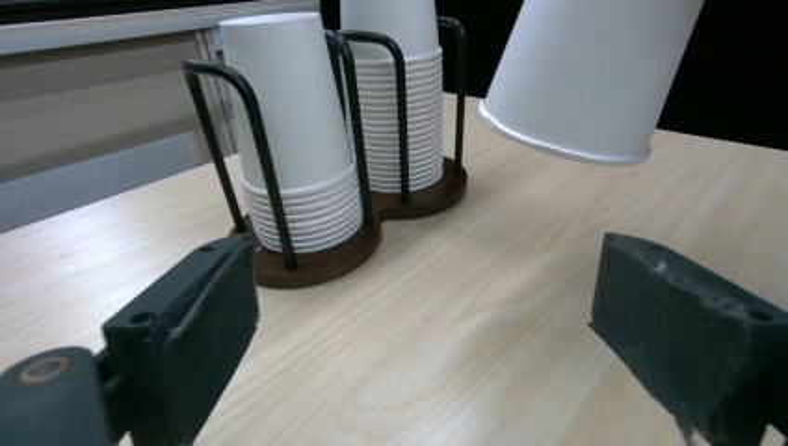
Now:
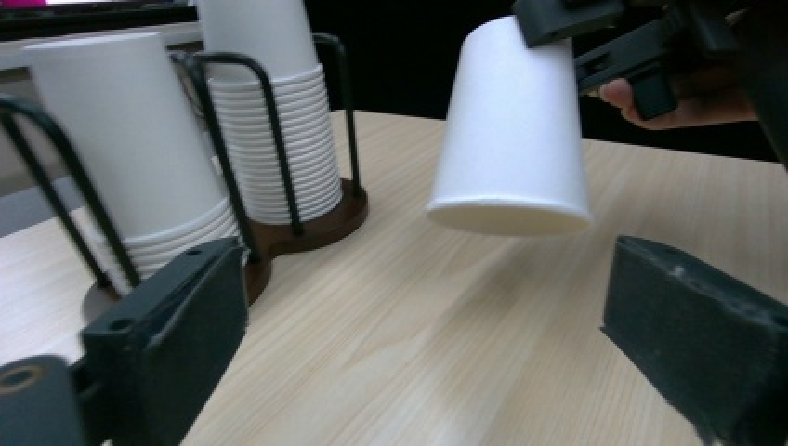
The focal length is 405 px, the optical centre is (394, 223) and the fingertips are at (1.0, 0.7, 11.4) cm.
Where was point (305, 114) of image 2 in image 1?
[423, 92]
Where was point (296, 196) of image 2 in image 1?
[409, 167]
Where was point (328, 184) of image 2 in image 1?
[434, 160]
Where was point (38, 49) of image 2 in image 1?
[236, 25]
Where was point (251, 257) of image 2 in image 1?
[366, 219]
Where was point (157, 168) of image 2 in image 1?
[308, 132]
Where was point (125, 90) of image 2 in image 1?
[295, 62]
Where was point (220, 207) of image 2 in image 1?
[348, 171]
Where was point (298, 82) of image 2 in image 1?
[421, 62]
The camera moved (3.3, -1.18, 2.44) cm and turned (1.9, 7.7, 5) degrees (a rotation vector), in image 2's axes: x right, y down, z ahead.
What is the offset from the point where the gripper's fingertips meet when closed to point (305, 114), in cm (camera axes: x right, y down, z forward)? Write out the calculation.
Same point in image 1: (423, 92)
Lens distortion: small
With the camera's turn undone = (423, 92) rotated by (-1.9, -7.7, -5) degrees = (358, 107)
Disparity in x = 358 - 305 = 53 px
Pixels from centre = 358 - 394 = -36 px
Depth = (focal length × move right - pixels from centre × move ahead) / disparity = (405 × 3.3 - (-36) × 2.44) / 53 = (1336.5 - (-87.84)) / 53 = 1424.34 / 53 = 26.9 cm
Right of the camera = (x - centre x) × depth / focal length = (305 - 394) × 26.9 / 405 = -5.9 cm
Down from the camera = (y - centre y) × depth / focal length = (114 - 223) × 26.9 / 405 = -7.2 cm
From the fingertips = (right, down, depth) - fingertips = (-5.9, -7.2, 26.9) - (1.0, 0.7, 11.4) = (-6.9, -7.9, 15.5) cm
Would closing now pinch that exact spot? no
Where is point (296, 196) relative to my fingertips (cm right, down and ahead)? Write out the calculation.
Same point in image 1: (409, 167)
Lens distortion: small
With the camera's turn undone = (409, 167) rotated by (-1.9, -7.7, -5) degrees = (350, 182)
Disparity in x = 350 - 296 = 54 px
Pixels from centre = 350 - 394 = -44 px
Depth = (focal length × move right - pixels from centre × move ahead) / disparity = (405 × 3.3 - (-44) × 2.44) / 54 = (1336.5 - (-107.36)) / 54 = 1443.86 / 54 = 26.7 cm
Right of the camera = (x - centre x) × depth / focal length = (296 - 394) × 26.7 / 405 = -6.5 cm
Down from the camera = (y - centre y) × depth / focal length = (196 - 223) × 26.7 / 405 = -1.8 cm
From the fingertips = (right, down, depth) - fingertips = (-6.5, -1.8, 26.7) - (1.0, 0.7, 11.4) = (-7.5, -2.5, 15.3) cm
Would closing now pinch that exact spot? no
